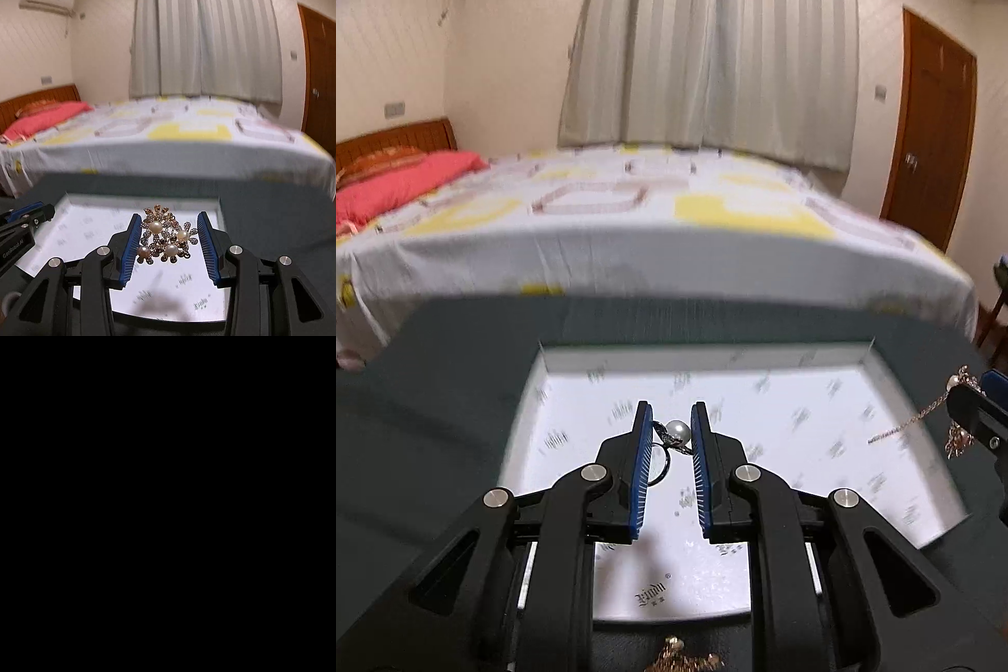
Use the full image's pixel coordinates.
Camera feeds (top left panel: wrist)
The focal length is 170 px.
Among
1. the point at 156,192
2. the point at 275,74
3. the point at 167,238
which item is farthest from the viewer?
the point at 275,74

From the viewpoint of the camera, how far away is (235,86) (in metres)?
1.47

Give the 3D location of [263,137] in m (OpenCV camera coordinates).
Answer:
(0.295, -0.099, 0.465)

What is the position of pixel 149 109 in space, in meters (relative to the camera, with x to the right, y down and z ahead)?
(-0.117, -0.385, 1.066)

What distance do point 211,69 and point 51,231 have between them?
176.8 cm

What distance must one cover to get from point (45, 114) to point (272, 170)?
1514 mm

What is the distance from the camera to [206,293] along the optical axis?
168 mm

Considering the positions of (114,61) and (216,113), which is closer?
(216,113)

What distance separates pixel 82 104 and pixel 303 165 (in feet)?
5.67

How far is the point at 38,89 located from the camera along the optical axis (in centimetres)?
133.9

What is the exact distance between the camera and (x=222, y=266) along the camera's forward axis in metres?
0.07

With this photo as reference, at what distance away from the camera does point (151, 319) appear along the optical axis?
0.12m

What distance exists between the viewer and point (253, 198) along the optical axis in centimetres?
34.3

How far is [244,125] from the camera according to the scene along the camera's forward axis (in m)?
0.60

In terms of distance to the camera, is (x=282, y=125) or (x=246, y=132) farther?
(x=282, y=125)

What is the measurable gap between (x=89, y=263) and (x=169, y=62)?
183.9 centimetres

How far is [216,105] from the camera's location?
3.746ft
